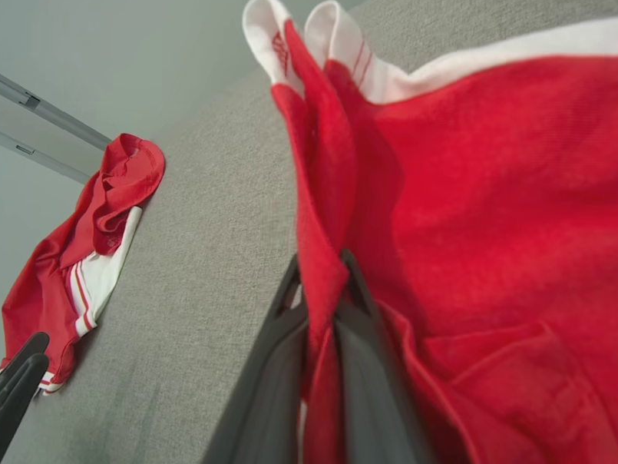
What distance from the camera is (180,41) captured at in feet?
1.996

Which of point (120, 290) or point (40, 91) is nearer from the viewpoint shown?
point (120, 290)

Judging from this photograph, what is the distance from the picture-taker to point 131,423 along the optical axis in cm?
23.5

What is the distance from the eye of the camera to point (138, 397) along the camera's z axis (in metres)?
0.241

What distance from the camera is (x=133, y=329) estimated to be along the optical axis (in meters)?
0.275

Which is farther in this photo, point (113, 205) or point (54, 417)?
point (113, 205)

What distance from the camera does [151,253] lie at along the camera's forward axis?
0.303 m

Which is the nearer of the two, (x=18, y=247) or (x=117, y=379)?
(x=117, y=379)

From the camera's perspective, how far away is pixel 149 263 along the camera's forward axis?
0.300m

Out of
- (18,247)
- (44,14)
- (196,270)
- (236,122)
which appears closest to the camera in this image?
(196,270)

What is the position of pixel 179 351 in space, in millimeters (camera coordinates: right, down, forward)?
(-78, 72, 227)

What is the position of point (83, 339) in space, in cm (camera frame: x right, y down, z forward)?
(-19.7, 9.4, 32.9)

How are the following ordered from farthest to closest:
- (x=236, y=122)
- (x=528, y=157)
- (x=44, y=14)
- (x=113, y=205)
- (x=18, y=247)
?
1. (x=18, y=247)
2. (x=44, y=14)
3. (x=113, y=205)
4. (x=236, y=122)
5. (x=528, y=157)

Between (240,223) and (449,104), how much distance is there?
146 millimetres

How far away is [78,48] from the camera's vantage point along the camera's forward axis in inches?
25.49

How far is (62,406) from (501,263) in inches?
14.11

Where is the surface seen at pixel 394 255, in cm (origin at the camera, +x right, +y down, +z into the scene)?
(3.0, 0.8, 13.3)

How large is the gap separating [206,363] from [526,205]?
17.3cm

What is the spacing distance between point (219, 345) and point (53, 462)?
21.4cm

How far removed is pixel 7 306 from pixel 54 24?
1.602 feet

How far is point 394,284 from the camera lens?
5.10 inches

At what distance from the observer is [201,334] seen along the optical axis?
0.717ft

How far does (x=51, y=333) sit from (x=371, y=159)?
330mm
